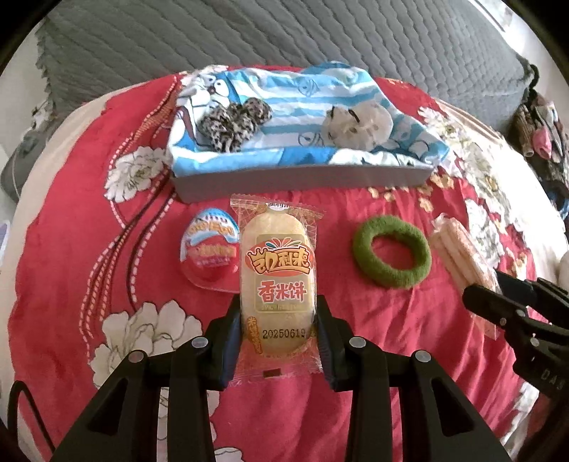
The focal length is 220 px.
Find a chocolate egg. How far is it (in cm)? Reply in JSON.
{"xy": [210, 254], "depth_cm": 15.5}
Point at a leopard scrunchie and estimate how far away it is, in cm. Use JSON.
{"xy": [235, 123], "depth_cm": 23.7}
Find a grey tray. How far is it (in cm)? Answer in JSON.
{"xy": [302, 180], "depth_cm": 21.6}
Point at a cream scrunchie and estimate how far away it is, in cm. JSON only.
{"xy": [357, 126], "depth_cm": 21.6}
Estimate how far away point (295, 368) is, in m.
0.104
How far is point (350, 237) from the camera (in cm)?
20.7
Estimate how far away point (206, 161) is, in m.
0.175
